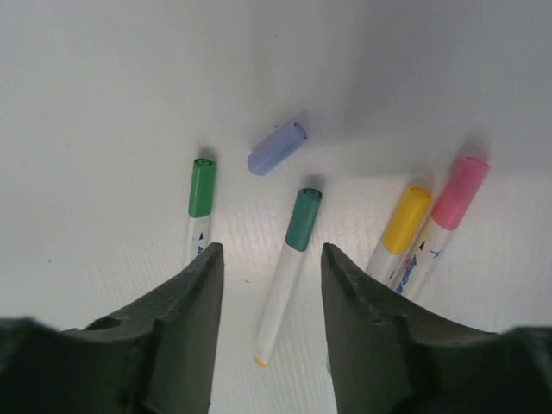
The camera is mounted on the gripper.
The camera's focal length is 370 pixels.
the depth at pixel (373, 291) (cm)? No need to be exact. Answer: 10 cm
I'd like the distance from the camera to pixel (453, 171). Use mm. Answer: 157 mm
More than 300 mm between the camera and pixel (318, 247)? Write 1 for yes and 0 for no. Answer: 0
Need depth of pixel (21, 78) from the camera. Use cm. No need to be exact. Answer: 22 cm
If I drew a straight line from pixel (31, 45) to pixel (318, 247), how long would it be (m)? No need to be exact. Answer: 0.19 m
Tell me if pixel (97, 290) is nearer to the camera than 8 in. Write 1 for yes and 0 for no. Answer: 0
